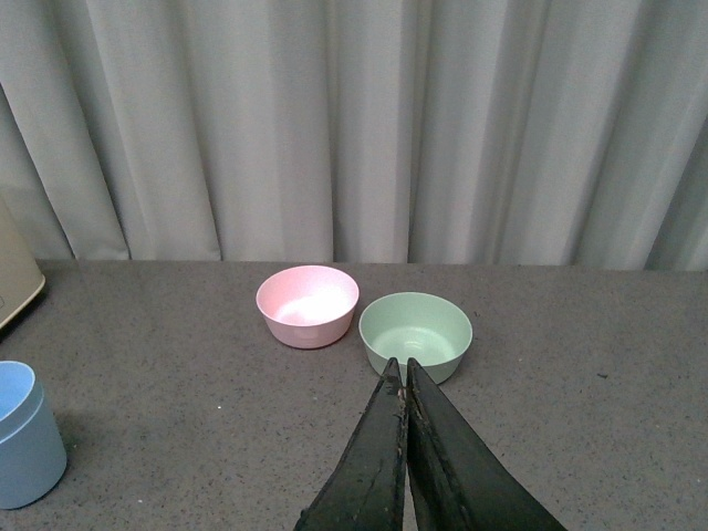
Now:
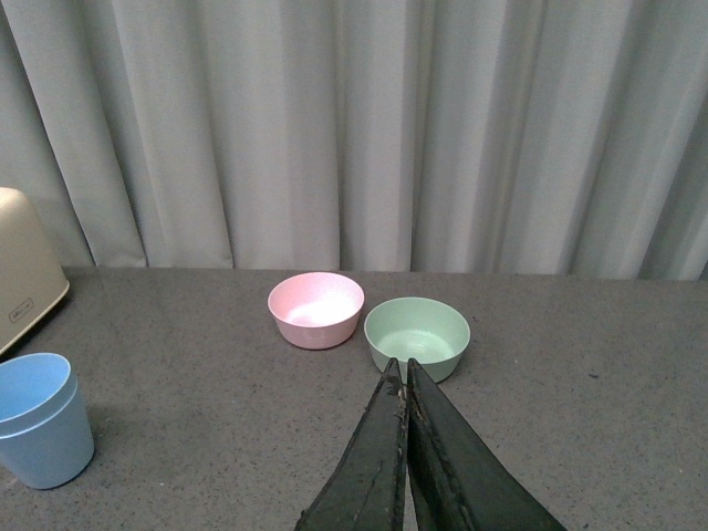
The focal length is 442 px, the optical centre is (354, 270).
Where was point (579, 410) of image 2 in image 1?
[588, 414]
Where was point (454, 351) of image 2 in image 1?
[455, 350]
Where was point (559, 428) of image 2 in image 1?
[567, 434]
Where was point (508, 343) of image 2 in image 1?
[511, 340]
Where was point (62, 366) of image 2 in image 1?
[25, 375]
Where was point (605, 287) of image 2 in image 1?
[612, 278]
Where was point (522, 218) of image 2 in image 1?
[525, 206]
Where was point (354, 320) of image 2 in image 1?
[348, 317]
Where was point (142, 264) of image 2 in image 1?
[124, 257]
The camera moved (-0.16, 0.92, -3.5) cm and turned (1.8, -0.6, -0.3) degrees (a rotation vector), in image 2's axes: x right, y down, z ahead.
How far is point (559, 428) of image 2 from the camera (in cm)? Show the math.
In image 1: (567, 434)
Lens distortion: small
Corrected for the turn = (567, 434) rotated by (-1.8, 0.6, 0.3) degrees = (575, 452)
Parallax in y = 452 − 428 = 24 px
Pixels from centre = 452 − 270 = 182 px
Depth = (focal length × move down − pixels from centre × move ahead) ÷ parallax = (442 × 0.92 − 182 × (-3.5)) ÷ 24 = (406.64 − (-637)) ÷ 24 = 1043.64 ÷ 24 = 43.5 cm
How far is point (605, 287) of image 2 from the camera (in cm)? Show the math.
In image 1: (612, 278)
Lens distortion: small
Corrected for the turn = (612, 278) rotated by (-1.8, 0.6, 0.3) degrees = (618, 293)
Parallax in x = 618 − 605 = 13 px
Pixels from centre = 618 − 354 = 264 px
Depth = (focal length × move right − pixels from centre × move ahead) ÷ parallax = (442 × (-0.16) − 264 × (-3.5)) ÷ 13 = (-70.72 − (-924)) ÷ 13 = 853.28 ÷ 13 = 65.6 cm
